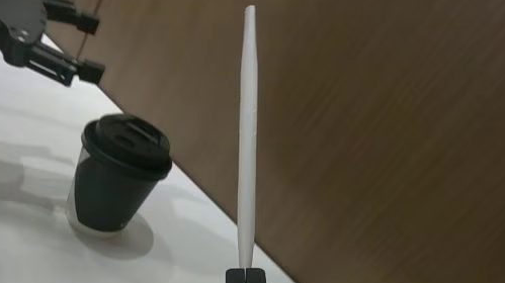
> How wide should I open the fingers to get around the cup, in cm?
That'd be about 7.1 centimetres.
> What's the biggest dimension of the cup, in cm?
Maybe 11.9 centimetres.
